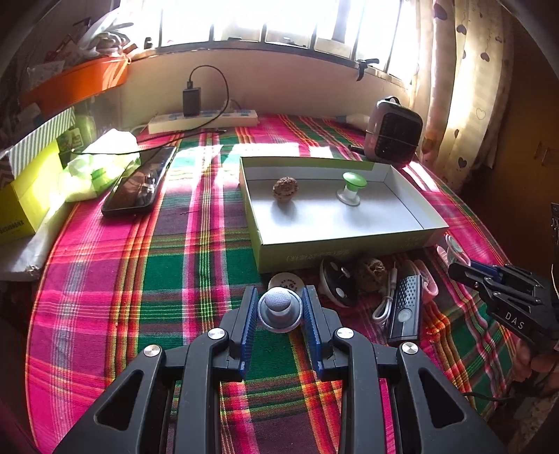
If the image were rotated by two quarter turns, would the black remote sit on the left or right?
left

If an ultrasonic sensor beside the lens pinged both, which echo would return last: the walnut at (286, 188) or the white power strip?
the white power strip

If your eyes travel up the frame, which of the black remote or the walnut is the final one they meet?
the walnut

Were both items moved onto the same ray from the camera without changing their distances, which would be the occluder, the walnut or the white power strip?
the walnut

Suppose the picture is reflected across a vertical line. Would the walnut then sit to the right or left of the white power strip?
left

